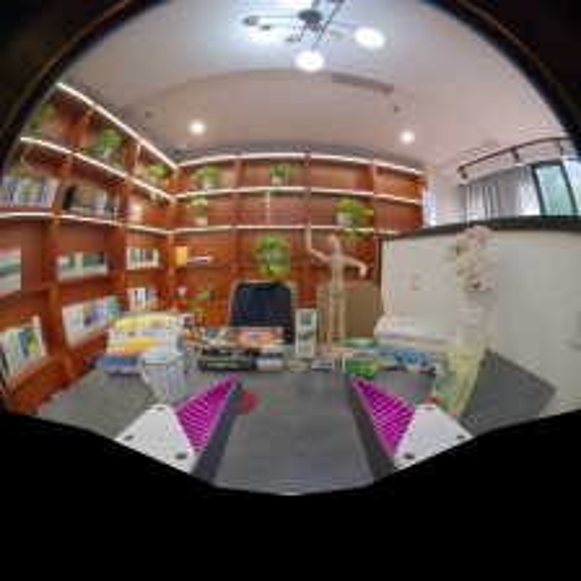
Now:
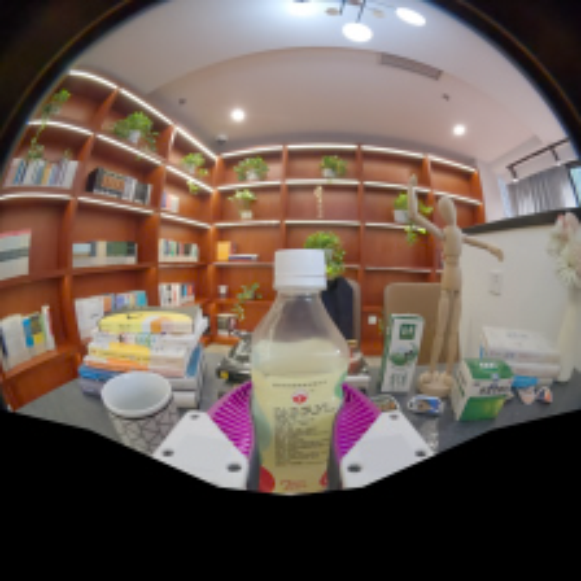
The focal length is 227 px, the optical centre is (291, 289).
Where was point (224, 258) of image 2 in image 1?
[182, 261]
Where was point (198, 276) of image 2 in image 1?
[159, 279]
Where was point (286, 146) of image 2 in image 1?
[240, 156]
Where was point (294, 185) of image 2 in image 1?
[246, 192]
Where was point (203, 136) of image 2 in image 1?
[164, 146]
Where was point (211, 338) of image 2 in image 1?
hidden
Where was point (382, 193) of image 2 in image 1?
[327, 197]
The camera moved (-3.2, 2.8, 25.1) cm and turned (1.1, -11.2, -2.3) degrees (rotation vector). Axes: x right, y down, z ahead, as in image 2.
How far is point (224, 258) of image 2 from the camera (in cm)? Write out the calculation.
Same point in image 1: (182, 261)
Lens distortion: too large to triangulate
Estimated depth ≈ 244.1 cm
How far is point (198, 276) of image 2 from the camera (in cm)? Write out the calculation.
Same point in image 1: (159, 279)
Lens distortion: too large to triangulate
Estimated depth ≈ 259.5 cm
